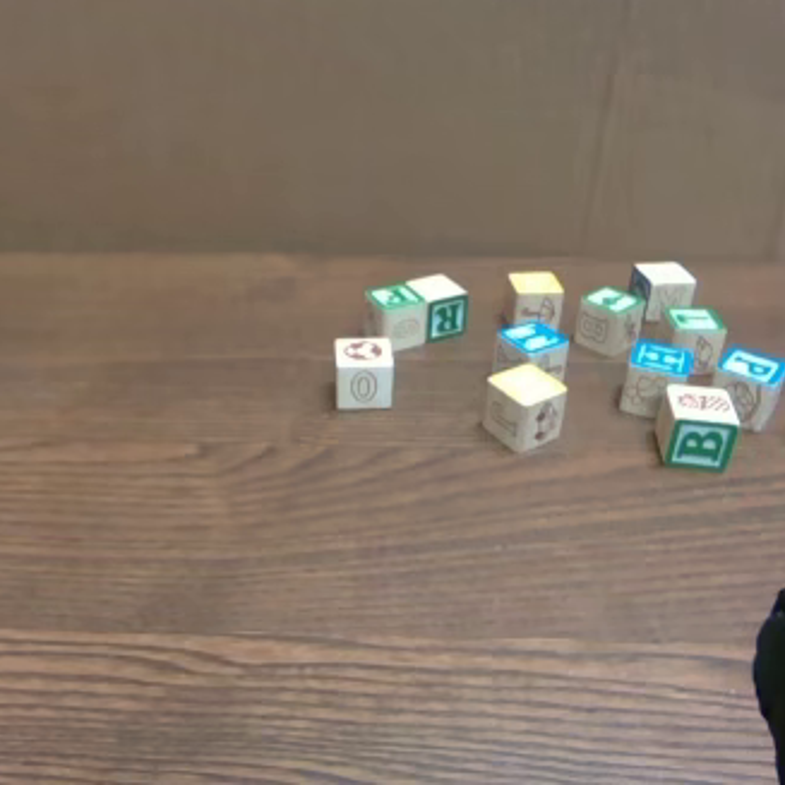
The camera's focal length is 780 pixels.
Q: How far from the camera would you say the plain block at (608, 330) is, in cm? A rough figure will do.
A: It's about 48cm away.
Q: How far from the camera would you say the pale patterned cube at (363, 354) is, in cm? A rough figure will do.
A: It's about 43cm away.
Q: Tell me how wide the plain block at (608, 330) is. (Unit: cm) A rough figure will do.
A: I'd say 4cm.
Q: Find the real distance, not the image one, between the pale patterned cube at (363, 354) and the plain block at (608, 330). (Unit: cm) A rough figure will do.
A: Around 16cm.
